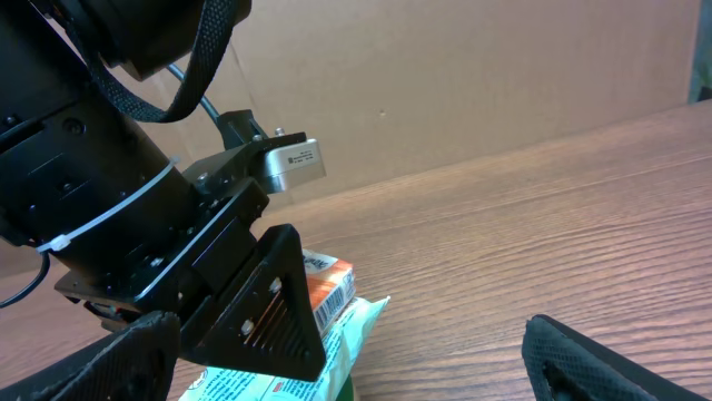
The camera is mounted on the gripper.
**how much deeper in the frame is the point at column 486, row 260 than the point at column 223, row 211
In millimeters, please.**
244 mm

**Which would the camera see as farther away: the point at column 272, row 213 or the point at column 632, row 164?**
The point at column 272, row 213

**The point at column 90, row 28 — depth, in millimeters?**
116 mm

